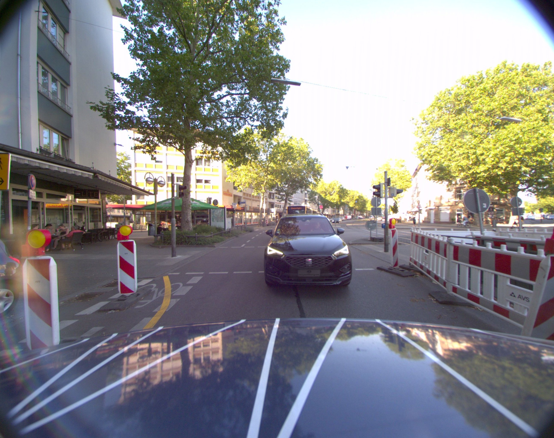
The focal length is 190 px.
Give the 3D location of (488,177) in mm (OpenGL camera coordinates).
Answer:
(28370, 5824, -26167)

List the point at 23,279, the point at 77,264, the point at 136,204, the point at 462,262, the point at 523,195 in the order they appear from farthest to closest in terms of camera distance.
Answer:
1. the point at 523,195
2. the point at 136,204
3. the point at 77,264
4. the point at 462,262
5. the point at 23,279

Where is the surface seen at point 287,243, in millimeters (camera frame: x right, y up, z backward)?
(232, -520, -4615)

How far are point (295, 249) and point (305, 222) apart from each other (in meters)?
1.40

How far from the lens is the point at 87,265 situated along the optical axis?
23.0 feet

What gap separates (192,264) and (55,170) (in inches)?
242

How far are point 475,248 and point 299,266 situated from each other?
12.5ft

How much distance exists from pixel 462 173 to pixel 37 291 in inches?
1403

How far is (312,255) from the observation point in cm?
368

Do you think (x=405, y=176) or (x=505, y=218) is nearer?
(x=505, y=218)

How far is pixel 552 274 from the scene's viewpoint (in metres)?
1.66

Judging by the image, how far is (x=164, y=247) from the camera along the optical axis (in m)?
10.5

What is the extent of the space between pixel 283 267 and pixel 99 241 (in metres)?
15.5

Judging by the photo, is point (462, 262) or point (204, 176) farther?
point (204, 176)

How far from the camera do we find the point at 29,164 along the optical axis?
6.43 m

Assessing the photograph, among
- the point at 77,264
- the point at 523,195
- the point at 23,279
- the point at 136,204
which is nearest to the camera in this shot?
the point at 23,279

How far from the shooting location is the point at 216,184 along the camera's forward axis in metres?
32.2

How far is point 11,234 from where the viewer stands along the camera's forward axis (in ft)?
27.1

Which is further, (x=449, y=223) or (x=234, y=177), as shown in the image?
(x=449, y=223)

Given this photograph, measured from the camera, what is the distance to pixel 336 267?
147 inches

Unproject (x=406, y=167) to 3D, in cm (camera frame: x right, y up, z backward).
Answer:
(3616, 1488, -5462)

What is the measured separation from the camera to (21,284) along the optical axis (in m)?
1.98

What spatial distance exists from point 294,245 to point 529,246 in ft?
17.9
